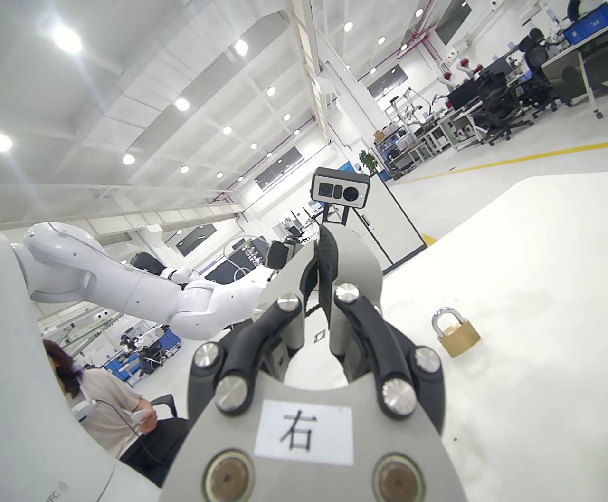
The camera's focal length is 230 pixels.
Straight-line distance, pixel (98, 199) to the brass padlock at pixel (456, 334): five hundred fifty-three centimetres.
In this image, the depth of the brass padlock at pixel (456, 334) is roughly twenty-eight centimetres.
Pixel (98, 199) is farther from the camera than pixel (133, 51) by one hundred fifty-seven centimetres.
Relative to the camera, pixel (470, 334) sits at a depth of twenty-eight centimetres.
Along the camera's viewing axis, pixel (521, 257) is thirty-four centimetres out.
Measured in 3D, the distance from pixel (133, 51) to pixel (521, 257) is three hundred seventy-seven centimetres.
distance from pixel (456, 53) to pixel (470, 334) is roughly seven hundred sixty-five centimetres
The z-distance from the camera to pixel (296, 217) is five hundred fifty-nine centimetres.
